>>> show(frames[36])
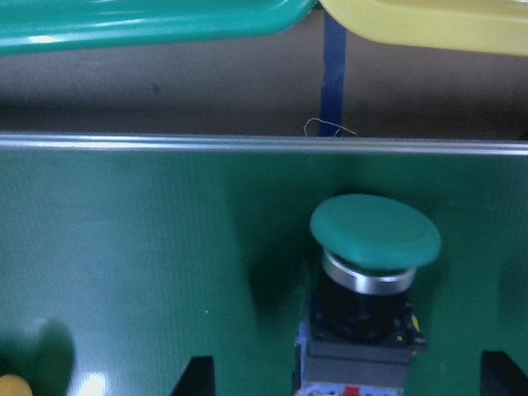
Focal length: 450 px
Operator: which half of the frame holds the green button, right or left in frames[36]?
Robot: right
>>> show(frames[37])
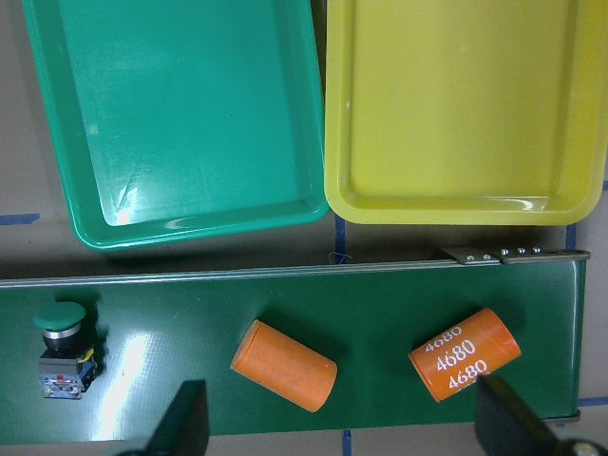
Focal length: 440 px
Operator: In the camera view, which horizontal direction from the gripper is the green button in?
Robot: left
